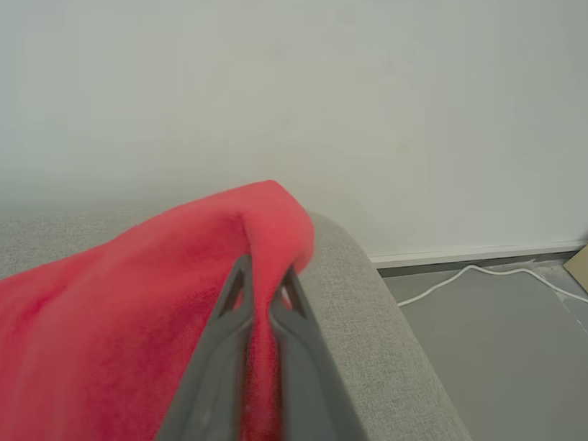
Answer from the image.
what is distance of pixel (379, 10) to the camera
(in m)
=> Approximately 0.367 meters.
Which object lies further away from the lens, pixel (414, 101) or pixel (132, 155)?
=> Pixel (414, 101) is deeper.
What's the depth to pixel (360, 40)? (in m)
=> That's 0.386 meters.
